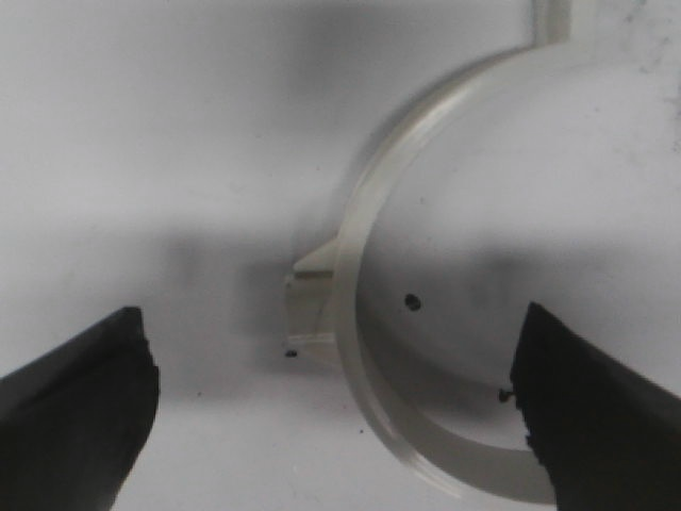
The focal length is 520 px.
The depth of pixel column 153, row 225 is 5.6 in.
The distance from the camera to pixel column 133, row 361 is 3.8 in.
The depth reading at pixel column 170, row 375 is 6.0 in.
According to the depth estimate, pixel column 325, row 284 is 5.4 in from the camera.
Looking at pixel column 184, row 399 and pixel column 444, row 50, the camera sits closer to pixel column 444, row 50.
